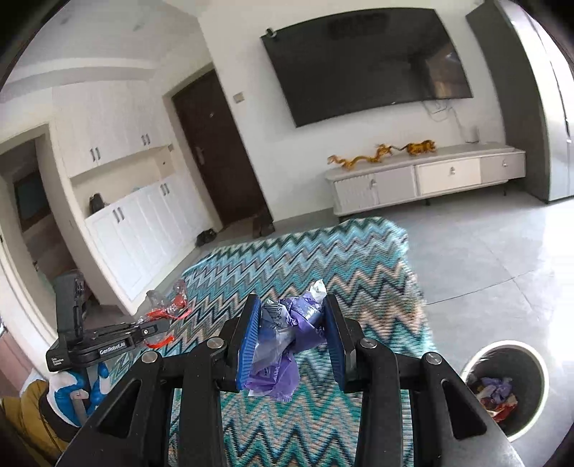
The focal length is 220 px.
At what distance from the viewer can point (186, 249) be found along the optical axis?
2.41 metres

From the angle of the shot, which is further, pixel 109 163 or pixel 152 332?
pixel 109 163

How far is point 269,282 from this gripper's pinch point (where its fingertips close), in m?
0.34

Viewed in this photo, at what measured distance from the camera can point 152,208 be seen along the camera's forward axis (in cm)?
199.0

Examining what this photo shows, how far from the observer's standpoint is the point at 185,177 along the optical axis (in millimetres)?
2481

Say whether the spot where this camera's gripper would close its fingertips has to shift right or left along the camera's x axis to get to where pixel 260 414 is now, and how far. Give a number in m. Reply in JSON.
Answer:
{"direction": "left", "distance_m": 0.038}

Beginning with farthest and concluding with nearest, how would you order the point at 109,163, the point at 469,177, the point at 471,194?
the point at 109,163 > the point at 471,194 > the point at 469,177

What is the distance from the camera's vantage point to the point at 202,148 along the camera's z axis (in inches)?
96.97

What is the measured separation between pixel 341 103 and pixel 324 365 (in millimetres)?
1669

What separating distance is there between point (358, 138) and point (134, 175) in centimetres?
235.2

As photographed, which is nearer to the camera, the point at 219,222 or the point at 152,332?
the point at 152,332

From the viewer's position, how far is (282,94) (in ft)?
4.78

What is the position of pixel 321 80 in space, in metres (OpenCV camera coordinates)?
(0.223, -1.215, 1.296)

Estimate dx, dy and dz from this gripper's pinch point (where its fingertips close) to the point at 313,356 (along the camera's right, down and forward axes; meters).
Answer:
(0.028, 0.111, 0.137)

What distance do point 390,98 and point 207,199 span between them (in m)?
2.40

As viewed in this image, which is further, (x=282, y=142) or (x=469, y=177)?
(x=282, y=142)

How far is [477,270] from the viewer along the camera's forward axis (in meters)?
0.77

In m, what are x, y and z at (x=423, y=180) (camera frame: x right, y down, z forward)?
(0.929, -0.451, 1.314)

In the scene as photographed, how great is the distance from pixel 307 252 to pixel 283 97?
151.8 cm

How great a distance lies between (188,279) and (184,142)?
2520 millimetres

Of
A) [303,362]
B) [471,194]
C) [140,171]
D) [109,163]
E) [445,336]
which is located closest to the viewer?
[303,362]

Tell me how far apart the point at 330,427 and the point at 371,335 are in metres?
0.13

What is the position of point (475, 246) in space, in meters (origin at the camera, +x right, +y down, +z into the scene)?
(1.015, 0.011, 0.903)

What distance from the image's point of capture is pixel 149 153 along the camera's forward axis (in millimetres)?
2109

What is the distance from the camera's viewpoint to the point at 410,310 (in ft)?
0.88

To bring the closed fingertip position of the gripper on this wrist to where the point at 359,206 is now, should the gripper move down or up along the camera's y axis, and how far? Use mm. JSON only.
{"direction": "up", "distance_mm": 311}

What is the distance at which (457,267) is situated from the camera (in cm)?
85.3
